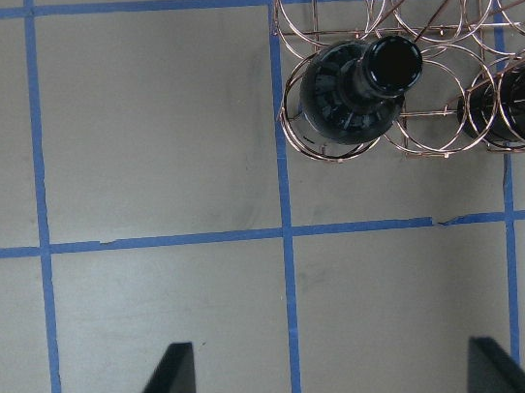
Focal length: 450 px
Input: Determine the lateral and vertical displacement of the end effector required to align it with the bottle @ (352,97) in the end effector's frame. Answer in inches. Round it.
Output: 1 inch to the right / 4 inches up
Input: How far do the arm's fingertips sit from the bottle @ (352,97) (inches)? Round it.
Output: ~6 inches
